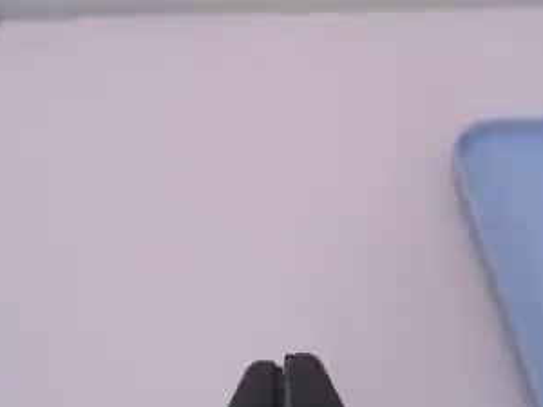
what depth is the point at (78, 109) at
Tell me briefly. About 45.6 centimetres.
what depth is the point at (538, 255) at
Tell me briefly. About 35.0 centimetres.
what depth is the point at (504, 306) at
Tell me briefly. About 32.5 centimetres.
